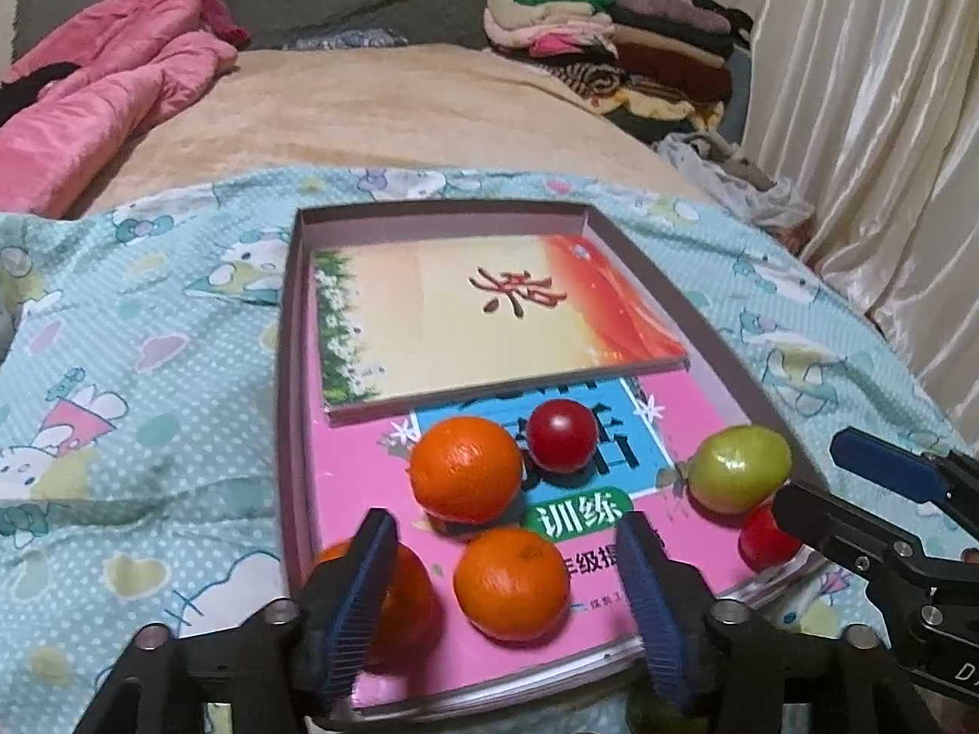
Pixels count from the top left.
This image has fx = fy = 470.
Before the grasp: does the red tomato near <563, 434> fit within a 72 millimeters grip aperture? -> yes
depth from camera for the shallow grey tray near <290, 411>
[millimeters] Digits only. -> 183
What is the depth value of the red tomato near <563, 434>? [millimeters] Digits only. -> 189
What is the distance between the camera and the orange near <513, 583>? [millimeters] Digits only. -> 139
